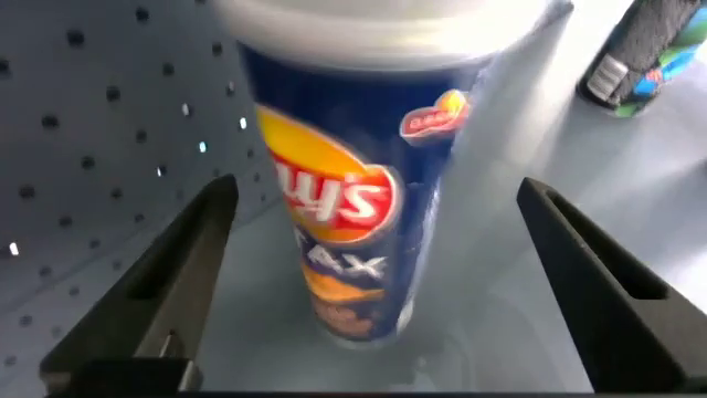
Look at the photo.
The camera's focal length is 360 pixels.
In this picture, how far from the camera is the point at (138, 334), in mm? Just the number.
69
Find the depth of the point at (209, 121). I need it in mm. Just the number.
213
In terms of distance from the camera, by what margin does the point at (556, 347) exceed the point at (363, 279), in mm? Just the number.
78
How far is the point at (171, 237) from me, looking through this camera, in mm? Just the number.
94
